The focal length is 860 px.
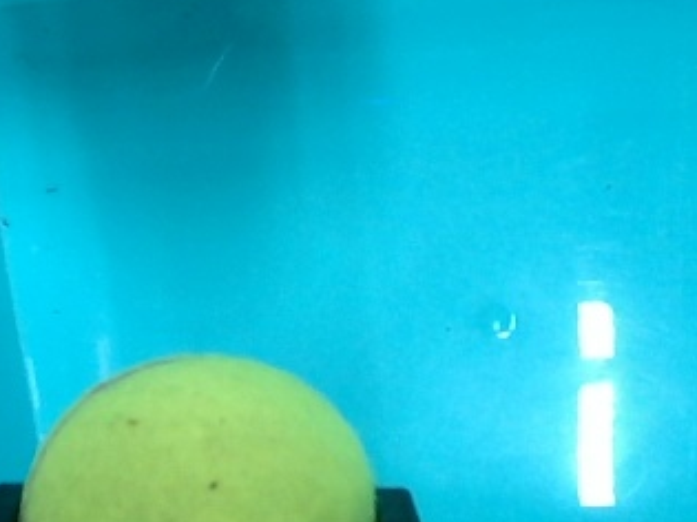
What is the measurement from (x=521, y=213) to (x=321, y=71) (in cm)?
7.1

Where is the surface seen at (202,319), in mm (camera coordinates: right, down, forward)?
(-46, 18, 266)

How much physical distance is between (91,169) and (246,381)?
13.6 centimetres

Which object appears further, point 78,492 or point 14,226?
point 14,226

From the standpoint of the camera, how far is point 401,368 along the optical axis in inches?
10.49

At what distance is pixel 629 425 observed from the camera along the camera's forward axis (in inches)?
10.52

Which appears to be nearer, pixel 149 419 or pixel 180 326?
pixel 149 419

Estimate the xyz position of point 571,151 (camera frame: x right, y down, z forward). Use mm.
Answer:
(63, -31, 249)

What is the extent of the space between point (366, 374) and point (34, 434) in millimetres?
110

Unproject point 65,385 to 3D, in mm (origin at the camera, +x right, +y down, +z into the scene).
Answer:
(-92, 41, 273)

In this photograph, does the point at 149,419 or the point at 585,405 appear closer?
the point at 149,419

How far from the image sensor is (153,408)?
13.5 cm

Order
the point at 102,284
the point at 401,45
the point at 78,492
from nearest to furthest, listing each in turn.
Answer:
the point at 78,492 → the point at 401,45 → the point at 102,284

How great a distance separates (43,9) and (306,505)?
0.593ft

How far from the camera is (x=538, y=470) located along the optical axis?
272 millimetres

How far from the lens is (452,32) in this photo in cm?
24.2

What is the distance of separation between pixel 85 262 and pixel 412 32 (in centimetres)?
12.2

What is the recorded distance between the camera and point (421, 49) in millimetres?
244

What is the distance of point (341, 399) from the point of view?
0.885 feet

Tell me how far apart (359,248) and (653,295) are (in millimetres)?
86

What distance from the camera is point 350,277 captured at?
26.1 cm

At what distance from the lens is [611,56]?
242 mm

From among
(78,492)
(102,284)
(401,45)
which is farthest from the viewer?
(102,284)
